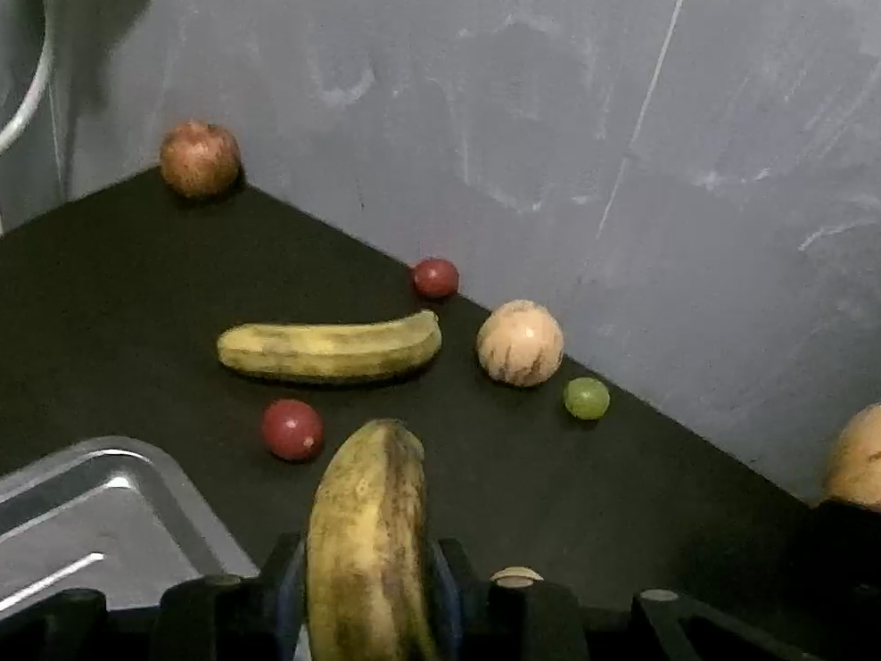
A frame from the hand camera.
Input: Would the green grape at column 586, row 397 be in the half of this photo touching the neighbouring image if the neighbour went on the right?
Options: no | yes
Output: yes
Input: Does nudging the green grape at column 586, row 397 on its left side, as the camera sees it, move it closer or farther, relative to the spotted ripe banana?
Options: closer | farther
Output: farther
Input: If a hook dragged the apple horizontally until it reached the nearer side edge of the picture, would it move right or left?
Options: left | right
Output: left
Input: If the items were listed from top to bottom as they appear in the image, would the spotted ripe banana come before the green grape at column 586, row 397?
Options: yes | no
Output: no
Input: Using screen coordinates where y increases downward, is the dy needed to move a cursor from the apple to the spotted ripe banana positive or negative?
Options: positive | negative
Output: positive
